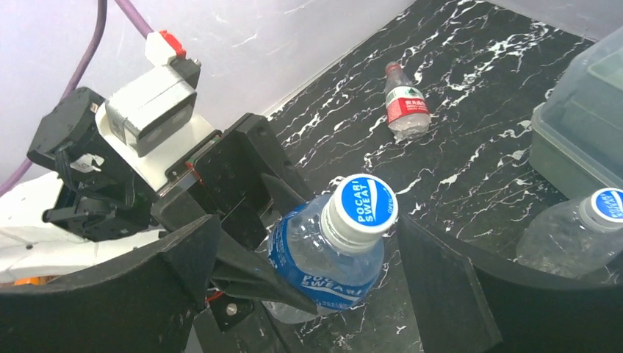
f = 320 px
Query: With a reach of 4 centimetres from the fingertips, would the gripper be unable to touch the blue-and-white cap near (x=360, y=212) without moving the arm?
(1) No
(2) Yes
Result: (1) No
Query: If the plain bottle near (x=325, y=242) had to go to where the blue-and-white cap near (x=360, y=212) is, what would the move be in the camera's left/right, up/down and forward/back directions? Roughly is fine.
Result: right 1 centimetre, up 2 centimetres, back 2 centimetres
